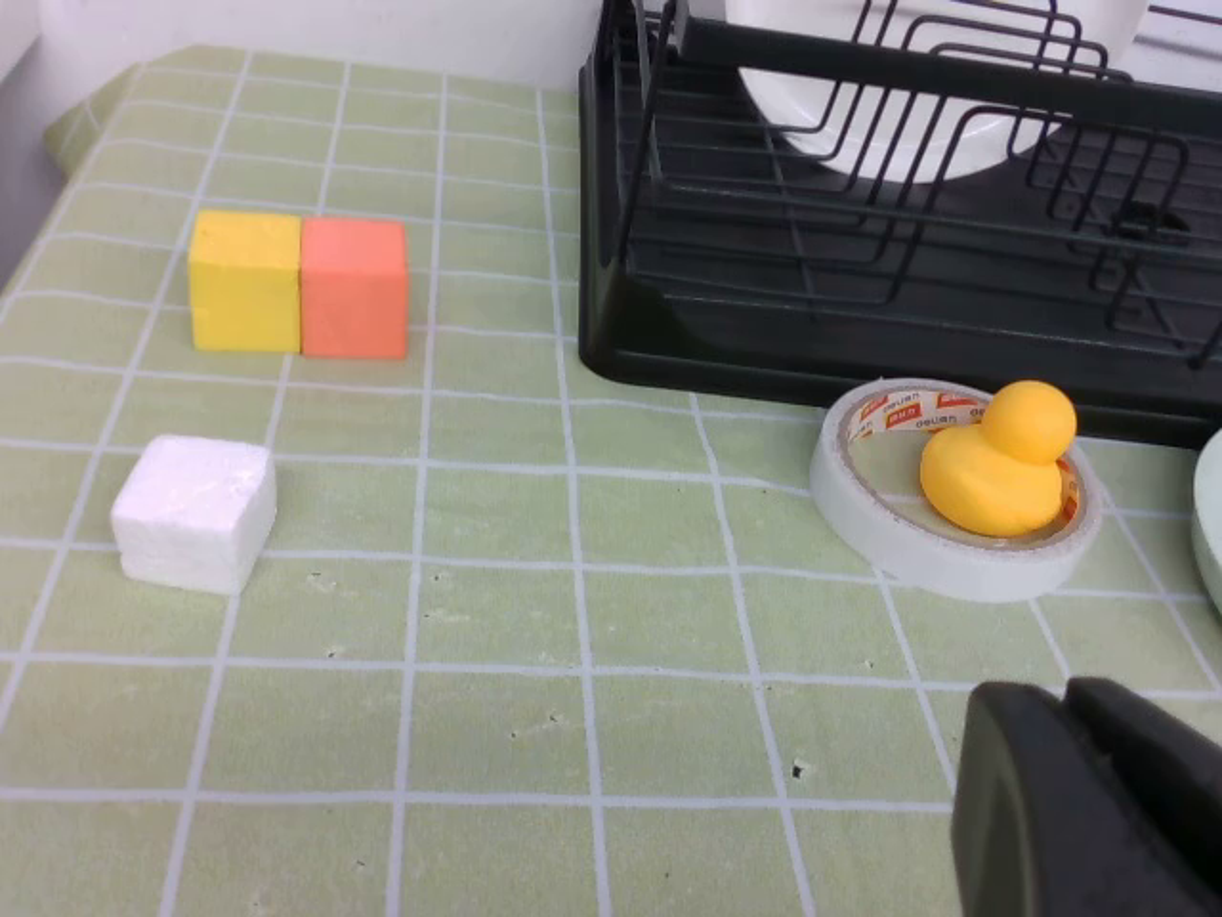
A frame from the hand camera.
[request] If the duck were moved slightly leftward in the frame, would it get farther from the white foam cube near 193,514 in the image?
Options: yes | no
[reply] no
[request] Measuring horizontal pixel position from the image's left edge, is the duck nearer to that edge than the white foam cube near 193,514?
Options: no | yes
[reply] no
